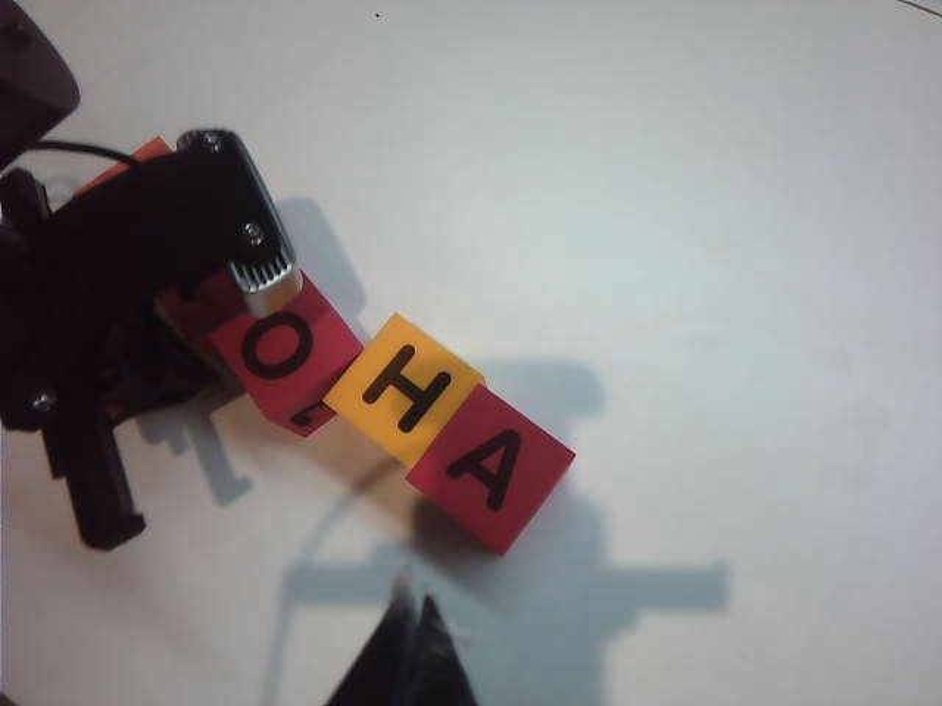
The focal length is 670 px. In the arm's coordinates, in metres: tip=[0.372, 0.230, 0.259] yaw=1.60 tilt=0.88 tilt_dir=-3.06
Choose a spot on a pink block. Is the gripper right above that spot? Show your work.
Pink block: pixel (492, 466)
Going straight down, the gripper lands at: (494, 592)
Offset right in the picture ≈ 0.001 m
Offset up in the picture ≈ 0.048 m
Picture right, in the arm's axes = (cos(yaw), sin(yaw)) = (cos(1.60), sin(1.60)) = (-0.029, 1.000)
Picture up, in the arm's axes = (-sin(yaw), cos(yaw)) = (-1.000, -0.029)
Move = offset right × picture right + offset up × picture up = 0.001 × (-0.029, 1.000) + 0.048 × (-1.000, -0.029) = (-0.048, 0.000) m
New position = tip + move = (0.372, 0.230) + (-0.048, 0.000) = (0.324, 0.230) m
Distance to move = √((-0.048)² + 0.000²) = 0.048 m
Lined up (within 0.02 m)? 0.048 ≥ 0.02, so no
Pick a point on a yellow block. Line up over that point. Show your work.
Yellow block: pixel (406, 383)
Going straight down, the gripper lands at: (494, 592)
Offset right in the picture ≈ -0.036 m
Offset up in the picture ≈ 0.083 m
Picture right, in the arm's axes = (cos(yaw), sin(yaw)) = (cos(1.60), sin(1.60)) = (-0.029, 1.000)
Picture up, in the arm's axes = (-sin(yaw), cos(yaw)) = (-1.000, -0.029)
Move = offset right × picture right + offset up × picture up = -0.036 × (-0.029, 1.000) + 0.083 × (-1.000, -0.029) = (-0.082, -0.038) m
New position = tip + move = (0.372, 0.230) + (-0.082, -0.038) = (0.290, 0.192) m
Distance to move = √((-0.082)² + (-0.038)²) = 0.090 m
Lined up before moving (within 0.02 m)? 0.090 ≥ 0.02, so no
